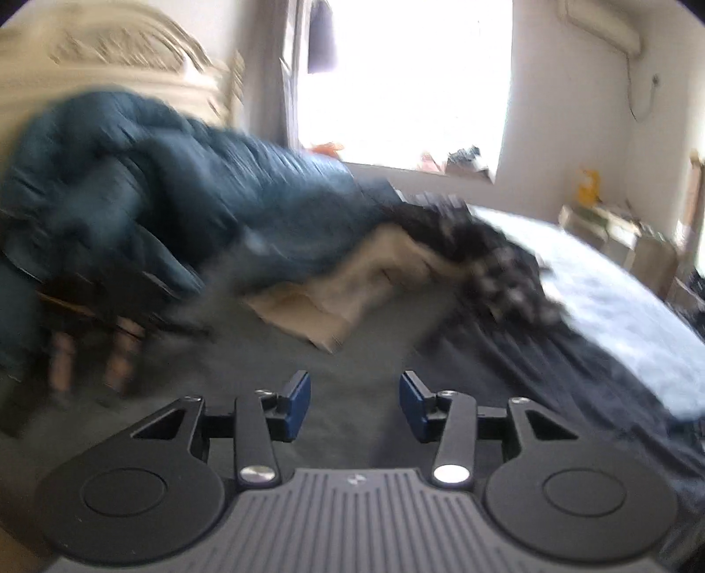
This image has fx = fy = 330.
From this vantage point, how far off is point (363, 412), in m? 0.384 meters
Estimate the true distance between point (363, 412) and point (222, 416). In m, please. 0.316 meters
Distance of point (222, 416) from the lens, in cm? 8.9 centimeters
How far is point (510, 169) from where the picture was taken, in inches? 81.4 inches
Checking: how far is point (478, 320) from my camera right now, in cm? 59.0 centimeters
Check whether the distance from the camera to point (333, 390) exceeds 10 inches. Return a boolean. True
